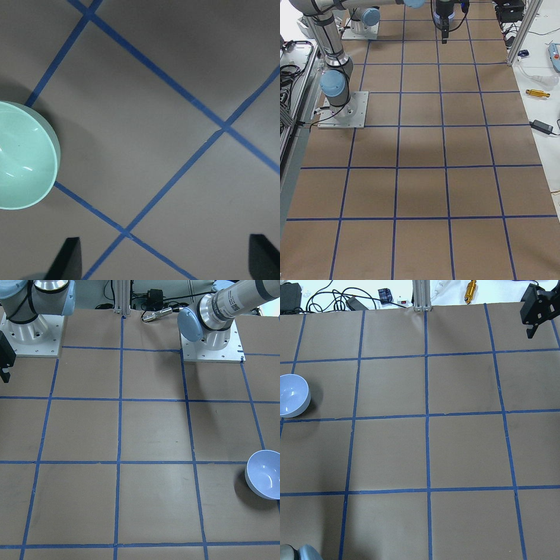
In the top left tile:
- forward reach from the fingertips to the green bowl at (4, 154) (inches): 9.8
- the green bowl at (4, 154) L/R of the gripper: left
